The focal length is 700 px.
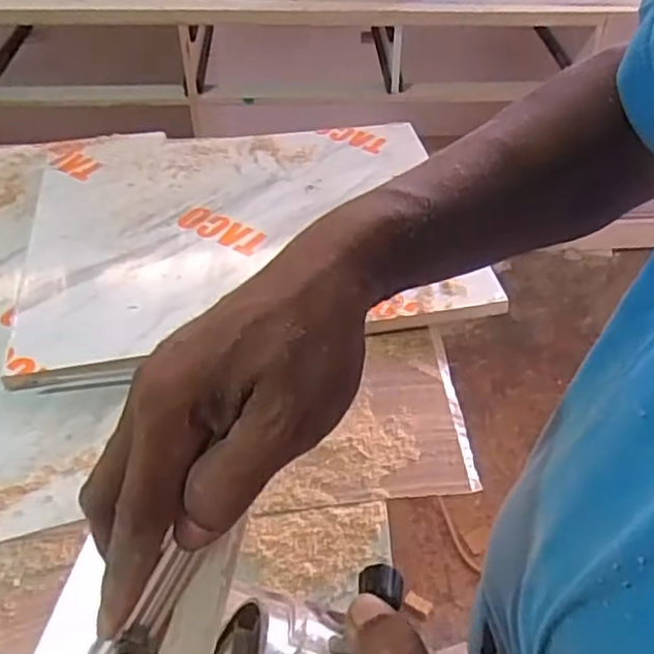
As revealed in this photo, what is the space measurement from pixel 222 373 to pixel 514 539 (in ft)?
0.64

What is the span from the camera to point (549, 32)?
1.69 m

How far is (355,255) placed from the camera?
0.883ft

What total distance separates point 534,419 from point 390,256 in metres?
1.51

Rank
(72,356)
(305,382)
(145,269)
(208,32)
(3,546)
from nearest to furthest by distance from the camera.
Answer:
(305,382) → (3,546) → (72,356) → (145,269) → (208,32)

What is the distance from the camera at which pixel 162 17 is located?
5.079ft

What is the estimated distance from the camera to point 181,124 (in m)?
1.79

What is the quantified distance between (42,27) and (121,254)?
1.12m

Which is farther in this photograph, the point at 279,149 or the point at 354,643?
the point at 279,149

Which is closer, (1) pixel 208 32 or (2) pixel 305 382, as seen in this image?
(2) pixel 305 382

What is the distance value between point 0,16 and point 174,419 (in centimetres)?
167.4

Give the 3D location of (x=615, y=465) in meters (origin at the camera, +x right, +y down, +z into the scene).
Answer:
(0.115, 0.055, 0.276)

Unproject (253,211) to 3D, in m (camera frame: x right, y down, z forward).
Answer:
(-0.089, -0.143, 0.852)

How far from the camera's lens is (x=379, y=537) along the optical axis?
0.58 meters

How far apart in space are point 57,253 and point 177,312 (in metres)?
0.16

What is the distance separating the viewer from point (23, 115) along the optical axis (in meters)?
1.83

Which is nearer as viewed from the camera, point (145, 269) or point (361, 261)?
point (361, 261)

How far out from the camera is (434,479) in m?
0.62

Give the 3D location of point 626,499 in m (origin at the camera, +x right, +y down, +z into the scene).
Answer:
(0.115, 0.065, 0.265)

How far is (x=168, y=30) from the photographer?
1.58 m

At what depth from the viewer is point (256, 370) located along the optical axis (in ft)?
0.82

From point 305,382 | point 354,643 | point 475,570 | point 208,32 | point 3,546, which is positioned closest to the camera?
point 305,382

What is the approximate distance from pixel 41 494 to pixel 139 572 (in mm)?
391
